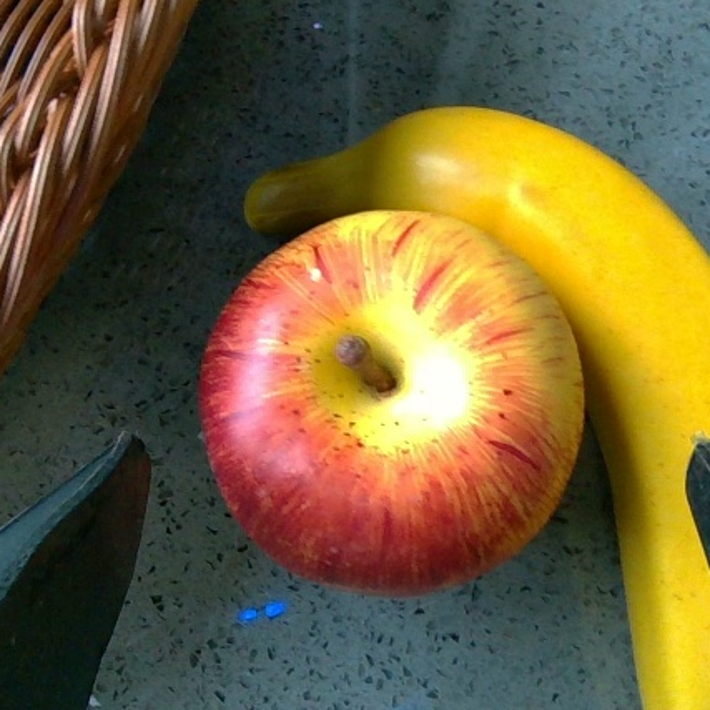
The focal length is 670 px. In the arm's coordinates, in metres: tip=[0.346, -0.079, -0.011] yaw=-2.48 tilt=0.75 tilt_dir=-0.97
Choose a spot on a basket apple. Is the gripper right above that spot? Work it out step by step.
Basket apple: at (394, 398)
Spot straight below the gripper: (405, 458)
Error right in the image ≈ -0.001 m
Error up in the image ≈ 0.011 m
Image right, in the arm's axes = (cos(yaw), sin(yaw)) = (cos(-2.48), sin(-2.48)) = (-0.789, -0.614)
Image up, in the arm's axes = (-sin(yaw), cos(yaw)) = (0.614, -0.789)
Move = error right * image right + error up * image up = -0.001 * (-0.789, -0.614) + 0.011 * (0.614, -0.789) = (0.008, -0.008) m
Goal = tip + move = (0.346, -0.079) + (0.008, -0.008) = (0.354, -0.087) m
Length of the move = sqrt(0.008^2 + (-0.008)^2) = 0.011 m
Lined up (within 0.02 m)? 0.011 < 0.02, so yes
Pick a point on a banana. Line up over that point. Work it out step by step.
Banana: at (672, 356)
Spot straight below the gripper: (405, 458)
Error right in the image ≈ 0.059 m
Error up in the image ≈ 0.022 m
Image right, in the arm's axes = (cos(yaw), sin(yaw)) = (cos(-2.48), sin(-2.48)) = (-0.789, -0.614)
Image up, in the arm's axes = (-sin(yaw), cos(yaw)) = (0.614, -0.789)
Move = error right * image right + error up * image up = 0.059 * (-0.789, -0.614) + 0.022 * (0.614, -0.789) = (-0.033, -0.054) m
Goal = tip + move = (0.346, -0.079) + (-0.033, -0.054) = (0.313, -0.133) m
Length of the move = sqrt((-0.033)^2 + (-0.054)^2) = 0.063 m
Lined up before moving (within 0.02 m)? 0.063 >= 0.02, so no
